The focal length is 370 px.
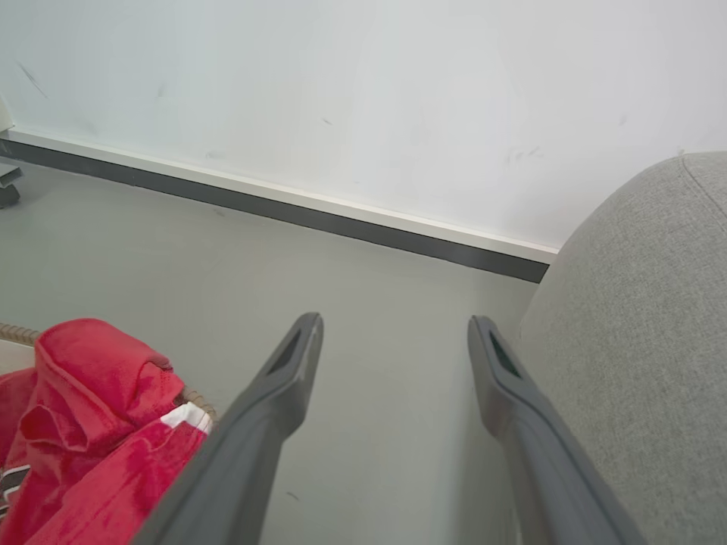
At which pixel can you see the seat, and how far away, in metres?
(711, 341), 0.139 metres

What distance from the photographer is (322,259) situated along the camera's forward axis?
2.081ft

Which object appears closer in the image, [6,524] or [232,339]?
[6,524]

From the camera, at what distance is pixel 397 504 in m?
0.35

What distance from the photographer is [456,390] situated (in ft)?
1.50

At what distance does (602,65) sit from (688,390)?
1.411 feet

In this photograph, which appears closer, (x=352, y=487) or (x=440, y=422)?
(x=352, y=487)

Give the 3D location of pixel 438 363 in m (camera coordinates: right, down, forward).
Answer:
(0.101, 0.123, 0.486)

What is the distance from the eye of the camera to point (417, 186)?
0.59 m

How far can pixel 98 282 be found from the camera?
0.57 metres

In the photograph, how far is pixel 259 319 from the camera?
1.740 feet

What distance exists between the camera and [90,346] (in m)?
0.29

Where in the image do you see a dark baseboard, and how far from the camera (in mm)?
(297, 214), 685 mm

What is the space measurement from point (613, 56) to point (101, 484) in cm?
60.3

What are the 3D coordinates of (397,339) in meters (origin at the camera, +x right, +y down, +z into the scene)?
(0.047, 0.094, 0.514)

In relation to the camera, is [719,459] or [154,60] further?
[154,60]

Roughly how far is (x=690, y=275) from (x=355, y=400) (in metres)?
0.36

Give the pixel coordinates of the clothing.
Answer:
[89,423]

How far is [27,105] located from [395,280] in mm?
756

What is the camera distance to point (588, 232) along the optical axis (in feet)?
0.94
